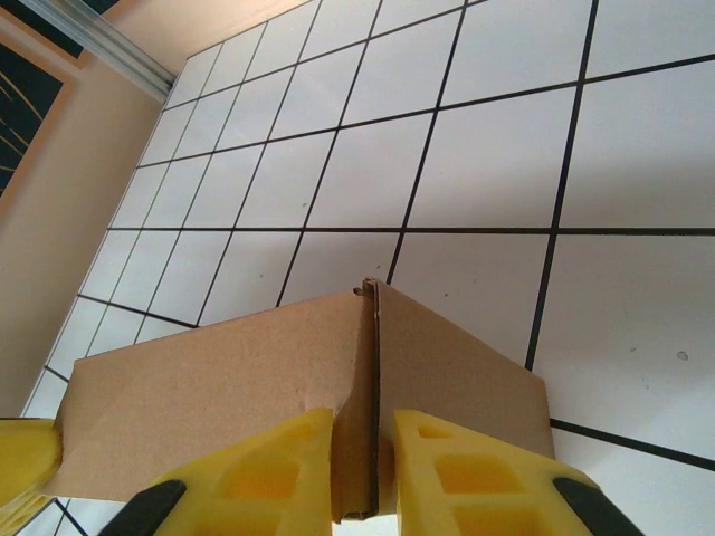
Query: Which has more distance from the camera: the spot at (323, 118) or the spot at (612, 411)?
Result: The spot at (323, 118) is further away.
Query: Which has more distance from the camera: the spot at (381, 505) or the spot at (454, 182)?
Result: The spot at (454, 182) is further away.
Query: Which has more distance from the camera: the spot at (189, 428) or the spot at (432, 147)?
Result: The spot at (432, 147) is further away.
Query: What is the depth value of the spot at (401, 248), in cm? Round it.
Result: 30cm from the camera.
